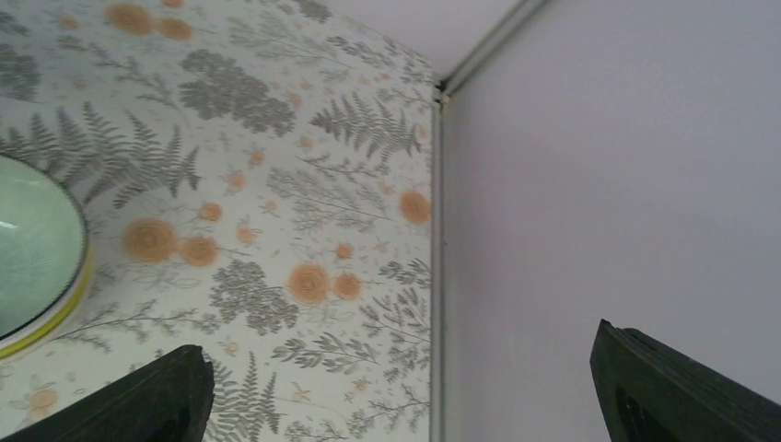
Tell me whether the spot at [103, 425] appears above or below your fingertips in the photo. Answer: Below.
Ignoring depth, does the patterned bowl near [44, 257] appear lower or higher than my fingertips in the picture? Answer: Higher.
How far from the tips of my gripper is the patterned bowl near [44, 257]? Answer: 24.2 cm.
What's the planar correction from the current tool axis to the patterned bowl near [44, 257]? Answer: Left by 20.6 cm / down by 4.3 cm.
